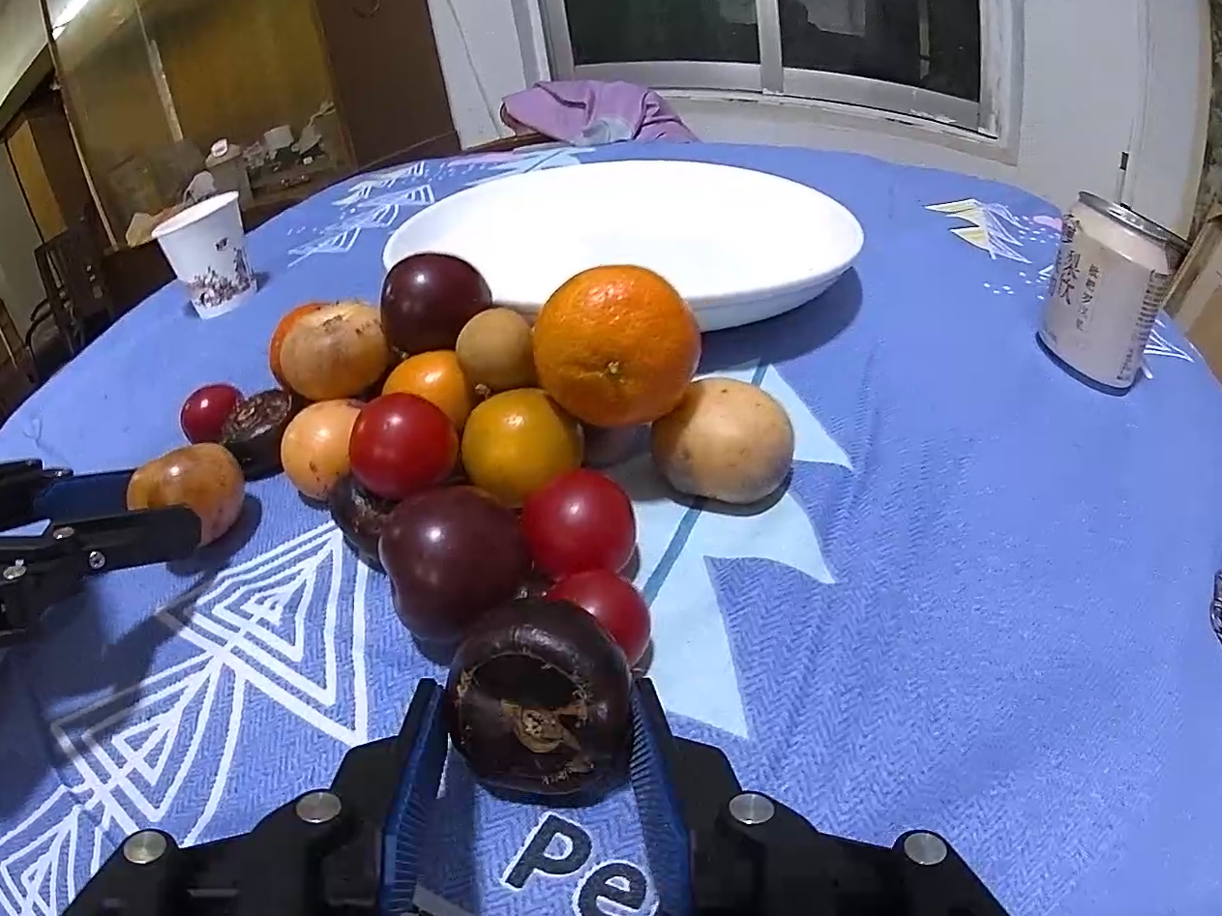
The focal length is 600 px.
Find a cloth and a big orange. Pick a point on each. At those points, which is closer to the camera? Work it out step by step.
Cloth: at (574, 110), depth ≈ 95.5 cm
Big orange: at (617, 341), depth ≈ 14.6 cm
Comparison: 14.6 < 95.5
Closer to the camera: big orange
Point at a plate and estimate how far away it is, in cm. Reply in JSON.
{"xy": [746, 246], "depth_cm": 29.5}
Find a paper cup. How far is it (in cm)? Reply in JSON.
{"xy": [203, 237], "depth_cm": 33.8}
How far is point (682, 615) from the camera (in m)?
0.154
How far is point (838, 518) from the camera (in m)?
0.166
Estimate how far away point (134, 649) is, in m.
0.173
